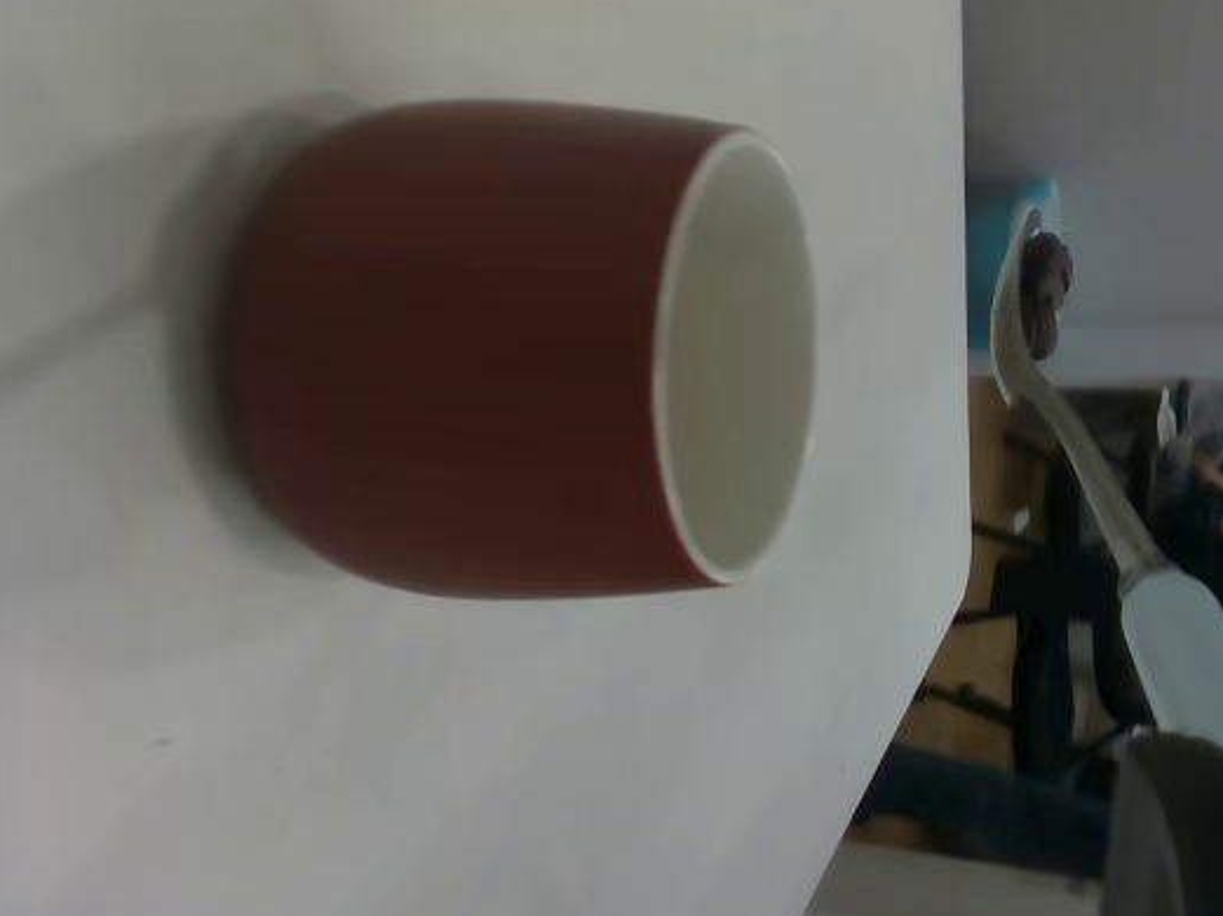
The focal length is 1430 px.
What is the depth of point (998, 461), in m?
3.94
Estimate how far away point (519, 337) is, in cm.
22.2
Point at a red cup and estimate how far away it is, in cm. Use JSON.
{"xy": [522, 322], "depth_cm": 22.2}
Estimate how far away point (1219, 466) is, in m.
3.94
